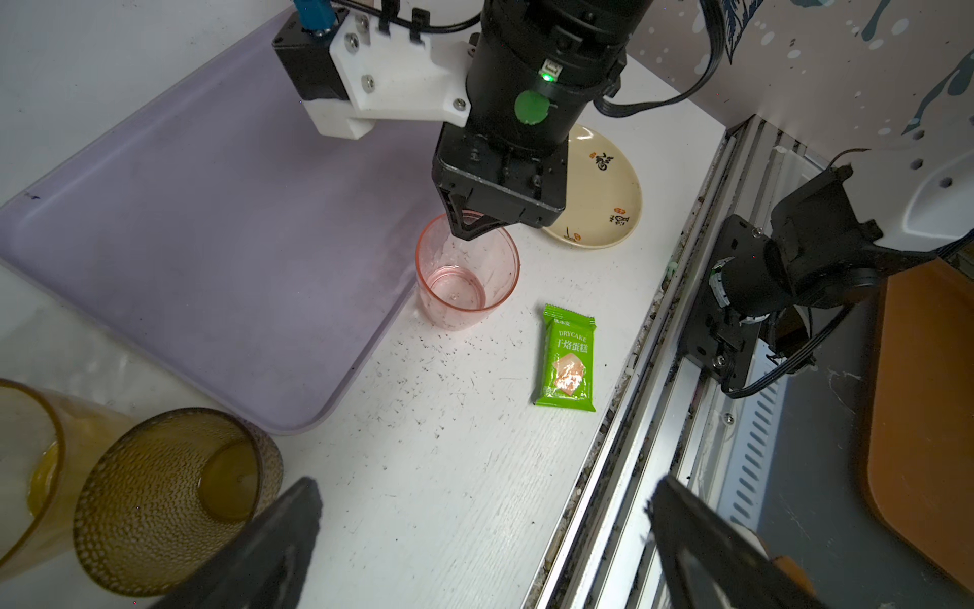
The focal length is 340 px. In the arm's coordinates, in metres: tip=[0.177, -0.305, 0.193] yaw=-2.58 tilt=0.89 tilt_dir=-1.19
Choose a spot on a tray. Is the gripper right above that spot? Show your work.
Tray: pixel (210, 210)
Where the gripper would land: (428, 469)
Gap right in the image ≈ -0.190 m
Gap up in the image ≈ 0.184 m
Image right, in the arm's axes = (cos(yaw), sin(yaw)) = (cos(-2.58), sin(-2.58)) = (-0.846, -0.533)
Image up, in the arm's axes = (-sin(yaw), cos(yaw)) = (0.533, -0.846)
Move = gap right × image right + gap up × image up = -0.190 × (-0.846, -0.533) + 0.184 × (0.533, -0.846) = (0.259, -0.054) m
Target = tip + move = (0.177, -0.305) + (0.259, -0.054) = (0.436, -0.359) m
Length of the move = √(0.259² + (-0.054)²) = 0.265 m
Lined up (within 0.02 m)? 0.265 ≥ 0.02, so no
